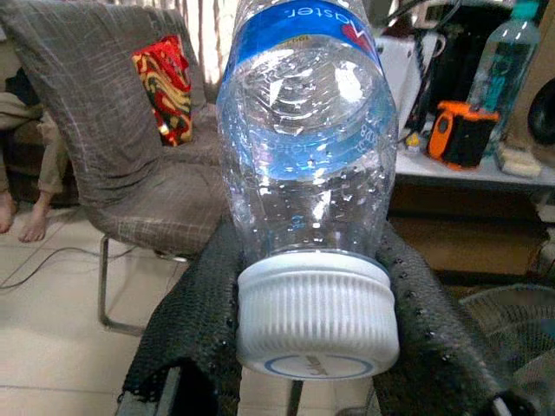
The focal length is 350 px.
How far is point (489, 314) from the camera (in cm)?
54.3
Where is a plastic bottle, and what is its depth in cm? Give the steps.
Position in the image: (512, 43)
Edge pixels: (479, 66), (521, 82)
Span in pixels = √((521 − 479)² + (82 − 66)²) = 45 px
Physical span ≈ 6.6 cm
Distance from the camera = focal length × physical span / span in pixels = 350 × 6.6 / 45 = 51.3 cm
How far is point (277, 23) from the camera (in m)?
0.09
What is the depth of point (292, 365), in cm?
6.5
